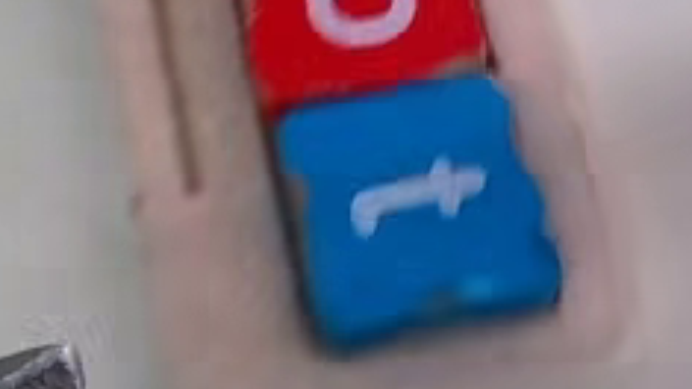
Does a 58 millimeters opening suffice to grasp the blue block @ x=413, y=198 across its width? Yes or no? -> yes
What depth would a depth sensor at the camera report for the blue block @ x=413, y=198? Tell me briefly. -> It's 151 millimeters away.
